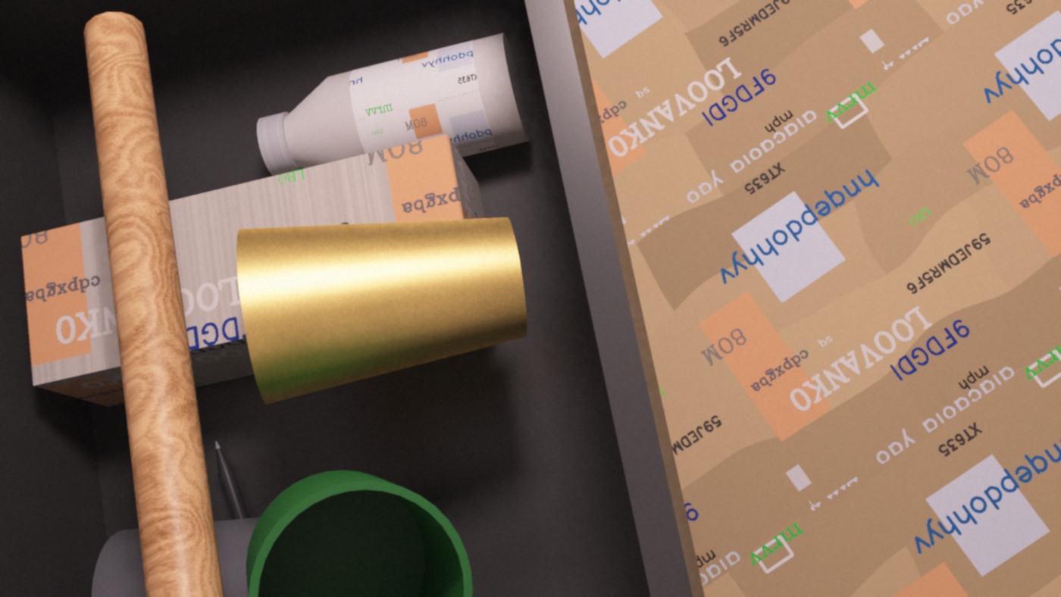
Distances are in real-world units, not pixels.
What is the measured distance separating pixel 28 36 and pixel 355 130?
0.181 metres

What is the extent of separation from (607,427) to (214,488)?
19.9 cm

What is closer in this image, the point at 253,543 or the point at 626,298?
the point at 626,298

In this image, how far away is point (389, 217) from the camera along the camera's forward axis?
21.13 inches

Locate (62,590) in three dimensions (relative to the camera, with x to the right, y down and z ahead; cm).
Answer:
(-21.6, 13.5, 55.5)

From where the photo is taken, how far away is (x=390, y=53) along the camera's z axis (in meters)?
0.625

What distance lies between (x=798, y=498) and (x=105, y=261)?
1.113ft

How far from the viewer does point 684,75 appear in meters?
0.603

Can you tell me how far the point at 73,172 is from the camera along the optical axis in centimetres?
64.1

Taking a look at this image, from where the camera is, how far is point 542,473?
57.9 centimetres

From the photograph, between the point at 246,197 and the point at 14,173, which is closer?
the point at 246,197

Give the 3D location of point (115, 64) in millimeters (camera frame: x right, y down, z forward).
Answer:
(-171, -97, 497)

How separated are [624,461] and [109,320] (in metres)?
0.267

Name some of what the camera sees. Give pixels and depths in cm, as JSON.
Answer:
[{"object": "cup", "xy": [374, 298], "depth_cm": 46.2}]

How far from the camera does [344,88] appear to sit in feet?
1.873

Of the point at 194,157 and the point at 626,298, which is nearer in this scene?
the point at 626,298

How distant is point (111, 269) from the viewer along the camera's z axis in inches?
18.12

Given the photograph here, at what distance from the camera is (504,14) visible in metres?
0.619
